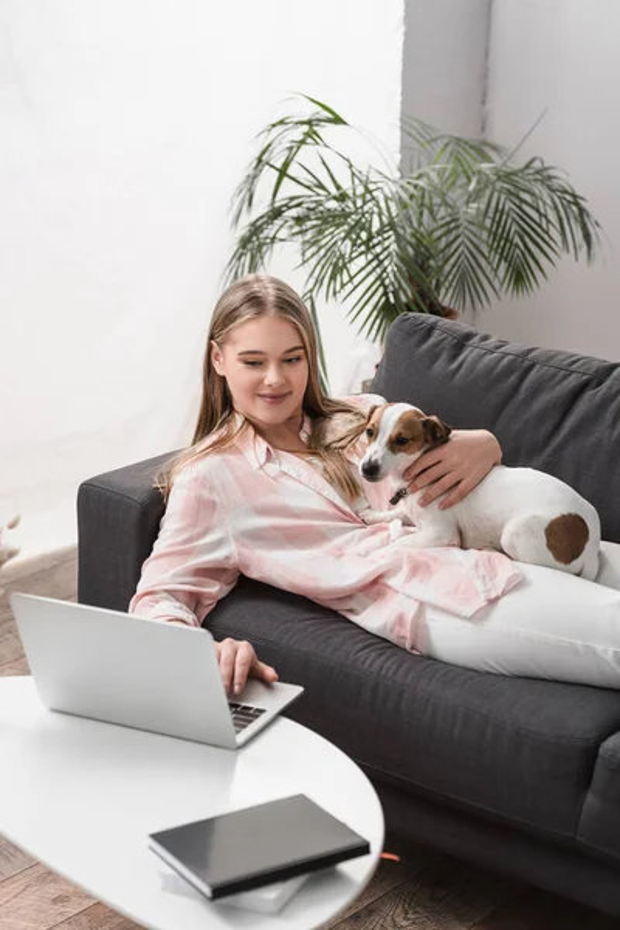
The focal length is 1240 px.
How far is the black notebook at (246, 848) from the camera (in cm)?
123.1
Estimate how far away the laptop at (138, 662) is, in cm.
147.9
